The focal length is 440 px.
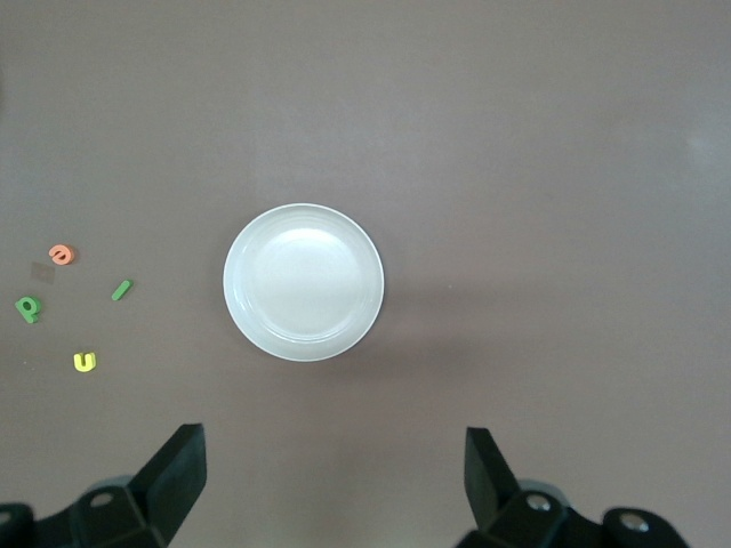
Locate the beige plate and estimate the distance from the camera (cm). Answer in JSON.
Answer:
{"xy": [304, 282], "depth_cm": 56.7}

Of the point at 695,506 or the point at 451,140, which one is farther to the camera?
the point at 695,506

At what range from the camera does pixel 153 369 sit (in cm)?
58.8

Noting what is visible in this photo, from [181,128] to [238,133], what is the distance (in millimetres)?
71

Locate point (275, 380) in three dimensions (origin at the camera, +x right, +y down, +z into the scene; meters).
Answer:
(-0.124, 0.140, 0.590)

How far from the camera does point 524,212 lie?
561 millimetres

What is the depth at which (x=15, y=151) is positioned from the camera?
547mm

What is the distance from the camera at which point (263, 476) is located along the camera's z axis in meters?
0.61

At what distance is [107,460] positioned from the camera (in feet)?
1.99

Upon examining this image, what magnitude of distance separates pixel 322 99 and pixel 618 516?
0.53 m

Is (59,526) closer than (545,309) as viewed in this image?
Yes

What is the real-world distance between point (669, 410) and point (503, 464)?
61.6cm

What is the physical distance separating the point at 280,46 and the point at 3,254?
44.3 centimetres

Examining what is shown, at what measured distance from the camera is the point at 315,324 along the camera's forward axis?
22.58 inches

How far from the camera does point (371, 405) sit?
1.951 feet

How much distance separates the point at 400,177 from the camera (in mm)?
554

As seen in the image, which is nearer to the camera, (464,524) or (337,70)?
(337,70)

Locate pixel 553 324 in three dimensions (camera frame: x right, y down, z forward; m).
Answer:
(0.244, 0.065, 0.581)
